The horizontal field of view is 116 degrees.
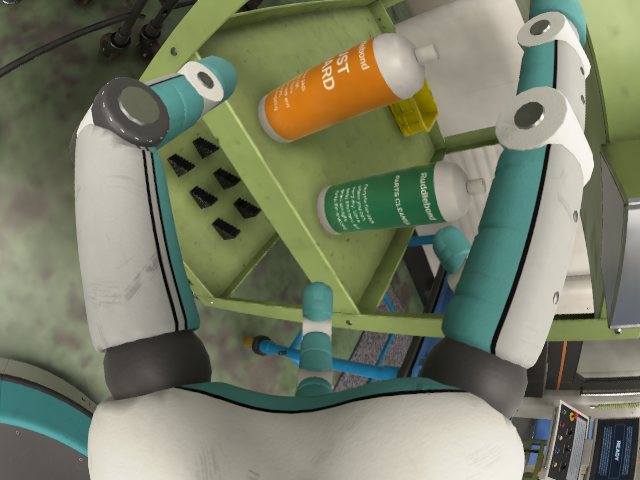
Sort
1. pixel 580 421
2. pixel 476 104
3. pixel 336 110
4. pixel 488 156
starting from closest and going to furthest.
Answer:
pixel 336 110 < pixel 476 104 < pixel 488 156 < pixel 580 421

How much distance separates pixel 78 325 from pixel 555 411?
2348 mm

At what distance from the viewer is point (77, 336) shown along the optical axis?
0.567m

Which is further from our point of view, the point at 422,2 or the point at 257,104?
the point at 422,2

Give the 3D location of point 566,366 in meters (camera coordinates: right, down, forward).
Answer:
(1.599, 0.821, 1.497)

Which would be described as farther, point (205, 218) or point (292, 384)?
point (292, 384)

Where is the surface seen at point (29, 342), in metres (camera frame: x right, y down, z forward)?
(-0.656, 0.231, 0.472)

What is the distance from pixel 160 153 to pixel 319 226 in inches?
17.19

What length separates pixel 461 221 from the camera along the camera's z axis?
126.2 centimetres

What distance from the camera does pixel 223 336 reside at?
0.878 metres

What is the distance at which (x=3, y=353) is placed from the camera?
416 mm

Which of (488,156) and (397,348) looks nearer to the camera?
(488,156)

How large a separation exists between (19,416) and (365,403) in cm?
60.7

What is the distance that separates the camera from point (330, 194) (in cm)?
38.8

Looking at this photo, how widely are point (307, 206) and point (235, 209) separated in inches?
16.15

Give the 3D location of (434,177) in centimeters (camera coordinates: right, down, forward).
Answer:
(11.4, -6.2, 29.6)

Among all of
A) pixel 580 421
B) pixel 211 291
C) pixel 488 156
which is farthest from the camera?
pixel 580 421

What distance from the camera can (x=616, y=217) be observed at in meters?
0.116

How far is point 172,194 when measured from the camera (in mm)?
629

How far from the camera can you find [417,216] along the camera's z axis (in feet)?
1.050

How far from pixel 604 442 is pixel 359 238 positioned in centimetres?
242.6

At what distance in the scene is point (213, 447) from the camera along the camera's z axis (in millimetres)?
32

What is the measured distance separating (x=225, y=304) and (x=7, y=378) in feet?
1.572
